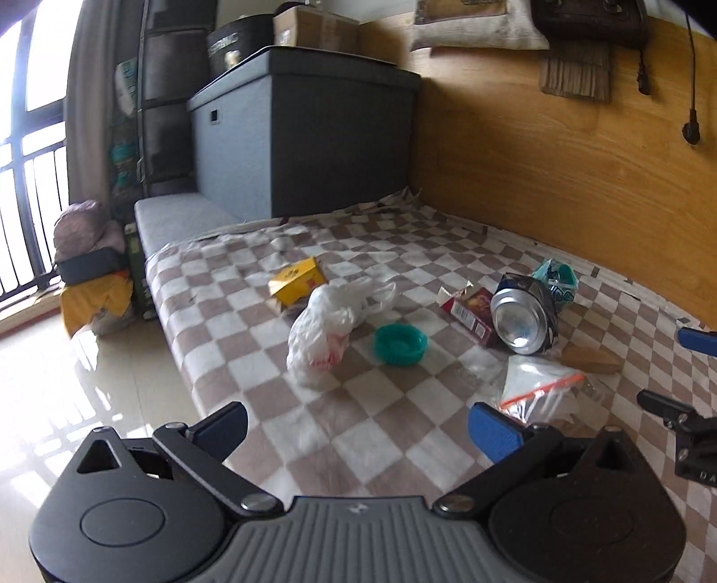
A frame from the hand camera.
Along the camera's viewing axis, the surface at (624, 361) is 311 millimetres out.
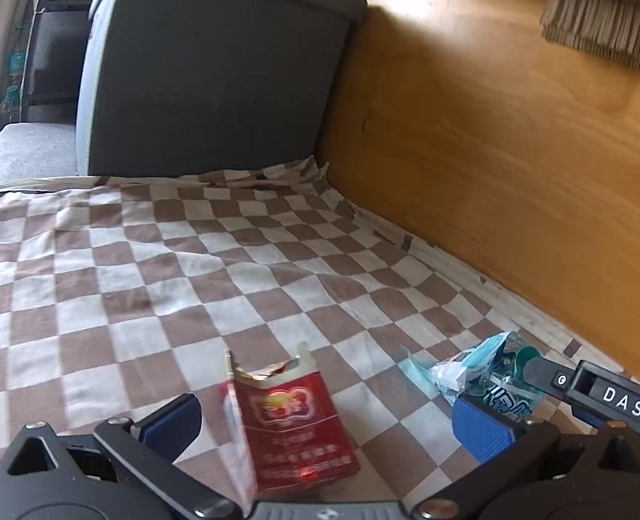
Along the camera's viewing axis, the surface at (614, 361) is 291 millimetres out.
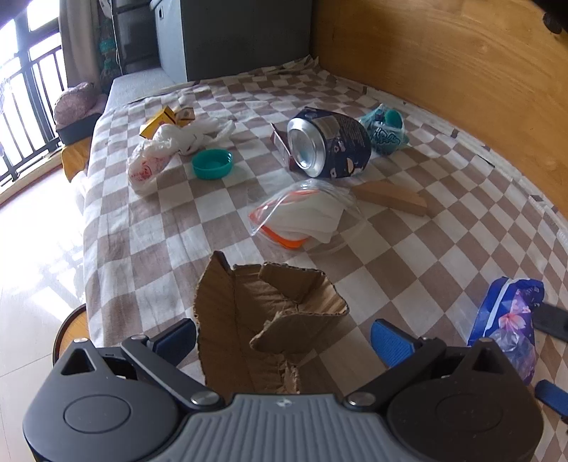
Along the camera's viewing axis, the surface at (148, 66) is 897 millimetres out.
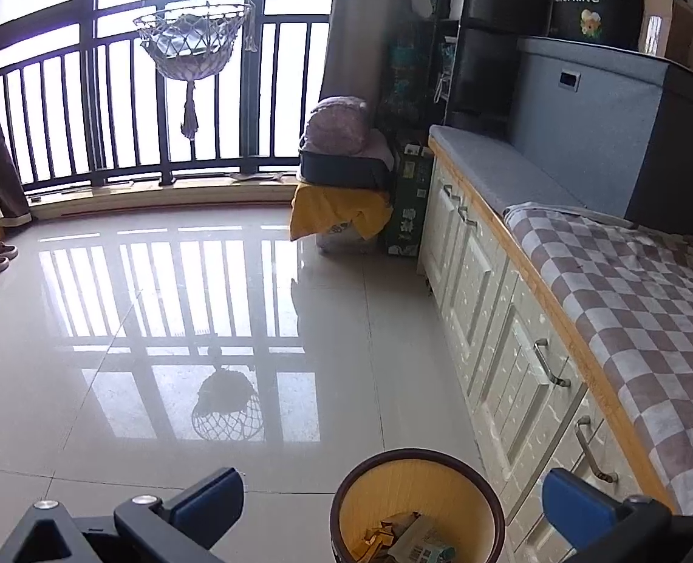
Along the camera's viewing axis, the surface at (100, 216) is 2114 millimetres out.
